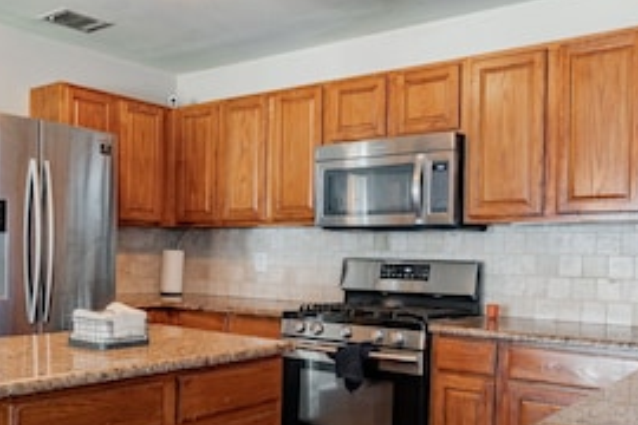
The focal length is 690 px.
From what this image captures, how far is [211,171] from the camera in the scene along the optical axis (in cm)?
429

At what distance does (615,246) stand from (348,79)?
1.57m

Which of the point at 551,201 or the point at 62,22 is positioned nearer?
the point at 551,201

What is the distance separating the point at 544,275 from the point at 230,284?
6.76 ft

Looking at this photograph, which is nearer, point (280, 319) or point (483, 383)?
point (483, 383)

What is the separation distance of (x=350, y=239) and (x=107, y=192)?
1.41m

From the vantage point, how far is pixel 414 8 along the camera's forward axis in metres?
3.67

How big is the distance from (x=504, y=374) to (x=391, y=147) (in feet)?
4.06

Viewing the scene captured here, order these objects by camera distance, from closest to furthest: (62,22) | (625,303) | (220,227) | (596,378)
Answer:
(596,378) → (625,303) → (62,22) → (220,227)

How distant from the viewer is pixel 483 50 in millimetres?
3714

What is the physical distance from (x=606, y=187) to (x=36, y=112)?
3.03 meters

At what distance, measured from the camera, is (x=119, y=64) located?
4.50m

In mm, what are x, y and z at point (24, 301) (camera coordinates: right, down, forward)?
(-1349, 407, 3026)

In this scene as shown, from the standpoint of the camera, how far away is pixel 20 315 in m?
3.01

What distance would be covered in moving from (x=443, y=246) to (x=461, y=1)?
123 cm

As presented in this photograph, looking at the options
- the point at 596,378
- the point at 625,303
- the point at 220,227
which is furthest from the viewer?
the point at 220,227

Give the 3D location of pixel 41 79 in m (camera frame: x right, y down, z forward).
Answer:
(-1.66, -0.78, 4.05)

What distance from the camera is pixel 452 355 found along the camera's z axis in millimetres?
3008

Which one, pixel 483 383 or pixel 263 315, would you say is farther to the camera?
pixel 263 315

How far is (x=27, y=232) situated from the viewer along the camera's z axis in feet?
10.00

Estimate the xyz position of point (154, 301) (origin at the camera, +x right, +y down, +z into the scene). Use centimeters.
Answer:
(-107, 58, 435)

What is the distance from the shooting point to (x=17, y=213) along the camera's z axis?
9.91 ft

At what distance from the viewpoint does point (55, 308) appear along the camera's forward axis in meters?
3.15
